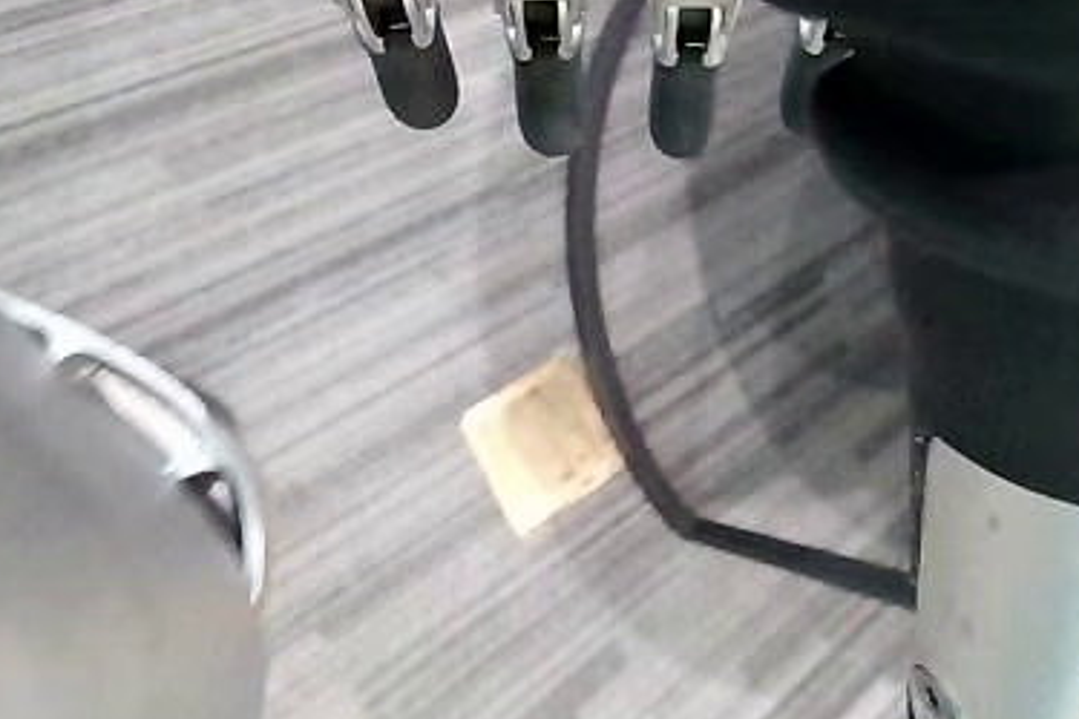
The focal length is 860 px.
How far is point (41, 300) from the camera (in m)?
0.45
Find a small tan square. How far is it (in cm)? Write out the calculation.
Pixel: (574, 461)
Endpoints: (512, 383), (574, 500)
Span in the image = sqrt((574 - 512)^2 + (500 - 383)^2) = 132 px
Real span ≈ 9.2 cm
Depth = focal length * real span / span in the image = 860 * 9.2 / 132 = 59.9 cm
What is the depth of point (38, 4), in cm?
45.2
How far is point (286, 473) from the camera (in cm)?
50.8
